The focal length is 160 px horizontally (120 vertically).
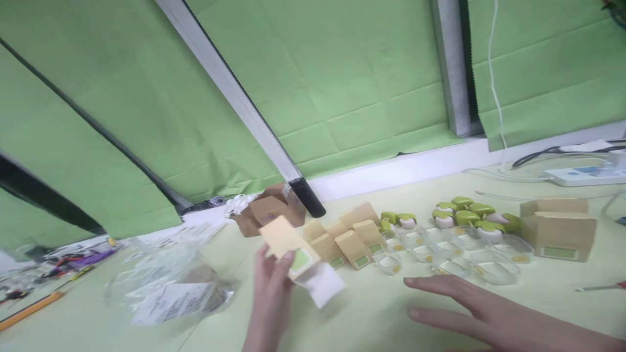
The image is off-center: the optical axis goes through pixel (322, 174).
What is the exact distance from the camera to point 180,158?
0.842m

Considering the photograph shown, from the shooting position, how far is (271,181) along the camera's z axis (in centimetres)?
86.6

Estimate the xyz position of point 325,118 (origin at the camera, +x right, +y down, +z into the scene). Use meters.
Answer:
(0.014, -0.306, 0.648)

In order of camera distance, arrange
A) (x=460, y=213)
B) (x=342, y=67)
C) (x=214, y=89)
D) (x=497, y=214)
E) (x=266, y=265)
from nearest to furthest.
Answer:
(x=266, y=265)
(x=497, y=214)
(x=460, y=213)
(x=342, y=67)
(x=214, y=89)

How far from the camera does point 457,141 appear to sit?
64.1 centimetres

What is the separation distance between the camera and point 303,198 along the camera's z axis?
609 millimetres

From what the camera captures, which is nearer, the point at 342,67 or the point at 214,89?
the point at 342,67

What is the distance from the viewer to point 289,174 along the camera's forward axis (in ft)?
2.499

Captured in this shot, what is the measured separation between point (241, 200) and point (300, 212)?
0.275 m

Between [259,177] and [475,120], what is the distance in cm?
100.2

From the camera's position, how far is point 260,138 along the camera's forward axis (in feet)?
2.265

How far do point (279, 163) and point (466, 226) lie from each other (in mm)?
693

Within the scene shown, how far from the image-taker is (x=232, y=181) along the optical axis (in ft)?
2.969

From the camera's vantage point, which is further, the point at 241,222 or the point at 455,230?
the point at 241,222

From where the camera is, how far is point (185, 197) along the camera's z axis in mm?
1006

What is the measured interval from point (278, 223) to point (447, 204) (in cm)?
44.3

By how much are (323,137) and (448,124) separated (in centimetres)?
51.3

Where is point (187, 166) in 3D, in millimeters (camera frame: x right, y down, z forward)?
(-743, -54, 865)

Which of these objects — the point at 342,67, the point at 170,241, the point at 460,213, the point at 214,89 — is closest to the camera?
the point at 460,213

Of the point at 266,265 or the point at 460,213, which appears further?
the point at 460,213

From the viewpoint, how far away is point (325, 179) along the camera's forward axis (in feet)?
2.250

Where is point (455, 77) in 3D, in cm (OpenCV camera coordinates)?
(43.9, -42.0, 51.4)

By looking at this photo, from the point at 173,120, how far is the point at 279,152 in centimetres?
53.0
